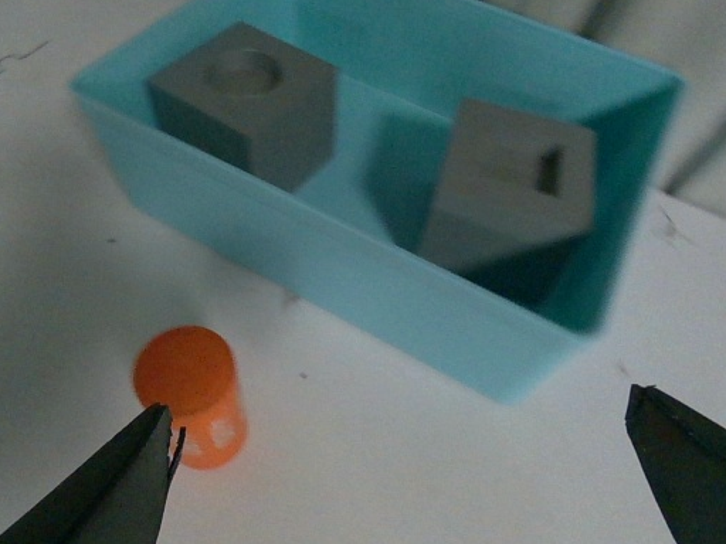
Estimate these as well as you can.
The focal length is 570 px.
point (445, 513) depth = 0.305 meters
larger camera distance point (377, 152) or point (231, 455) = point (377, 152)
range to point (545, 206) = 0.325 meters
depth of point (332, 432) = 0.323 meters
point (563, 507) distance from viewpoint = 0.313 meters
